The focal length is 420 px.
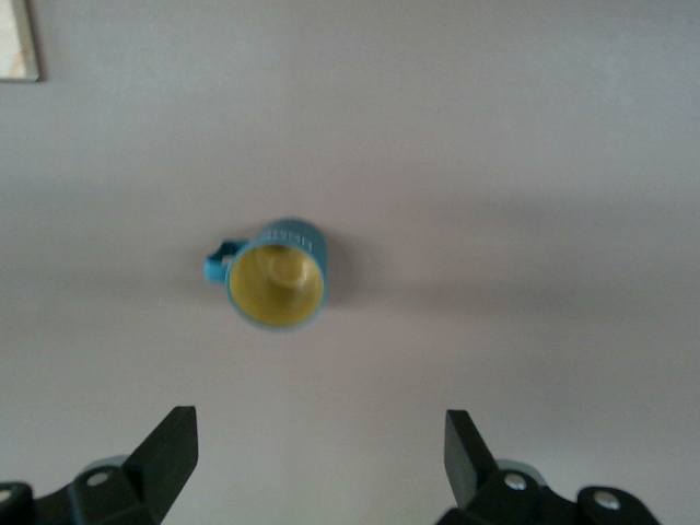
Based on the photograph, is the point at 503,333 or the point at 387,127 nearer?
the point at 387,127

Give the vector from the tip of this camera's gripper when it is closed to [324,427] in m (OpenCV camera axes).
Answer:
(-0.024, 0.137, 0.346)

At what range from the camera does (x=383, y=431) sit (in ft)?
1.680

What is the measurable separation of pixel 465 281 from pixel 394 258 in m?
0.080

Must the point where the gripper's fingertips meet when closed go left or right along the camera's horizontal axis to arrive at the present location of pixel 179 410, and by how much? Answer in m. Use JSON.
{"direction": "left", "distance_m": 0.048}

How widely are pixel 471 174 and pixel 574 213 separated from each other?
11.5 centimetres

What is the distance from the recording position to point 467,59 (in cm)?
38.1

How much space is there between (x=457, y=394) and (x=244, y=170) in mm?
344

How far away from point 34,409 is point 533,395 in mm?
594

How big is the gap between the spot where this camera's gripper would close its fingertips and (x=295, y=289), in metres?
0.289

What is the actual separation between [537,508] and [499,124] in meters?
0.369

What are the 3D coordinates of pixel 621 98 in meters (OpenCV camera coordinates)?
(0.251, -0.154, 0.391)

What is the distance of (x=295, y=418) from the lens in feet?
1.660

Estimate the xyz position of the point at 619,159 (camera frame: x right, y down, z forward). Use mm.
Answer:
(260, -102, 409)

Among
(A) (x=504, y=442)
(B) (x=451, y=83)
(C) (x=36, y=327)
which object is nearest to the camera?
(B) (x=451, y=83)

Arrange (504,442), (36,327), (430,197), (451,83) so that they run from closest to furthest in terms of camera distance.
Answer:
(451,83)
(430,197)
(36,327)
(504,442)

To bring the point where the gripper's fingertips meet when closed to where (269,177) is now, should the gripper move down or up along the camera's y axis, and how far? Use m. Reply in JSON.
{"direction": "up", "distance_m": 0.145}

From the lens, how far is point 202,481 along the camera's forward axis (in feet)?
1.764

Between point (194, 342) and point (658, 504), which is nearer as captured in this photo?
point (194, 342)

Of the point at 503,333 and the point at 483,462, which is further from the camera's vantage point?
the point at 503,333

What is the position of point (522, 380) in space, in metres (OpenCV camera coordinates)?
(0.196, 0.134, 0.488)

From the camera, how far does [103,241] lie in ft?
1.430

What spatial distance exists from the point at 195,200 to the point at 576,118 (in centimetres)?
37.8

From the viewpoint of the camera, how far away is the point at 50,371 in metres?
0.486

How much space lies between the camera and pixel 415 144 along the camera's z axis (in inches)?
15.95

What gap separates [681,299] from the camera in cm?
45.5

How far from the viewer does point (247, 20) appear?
37.1 centimetres
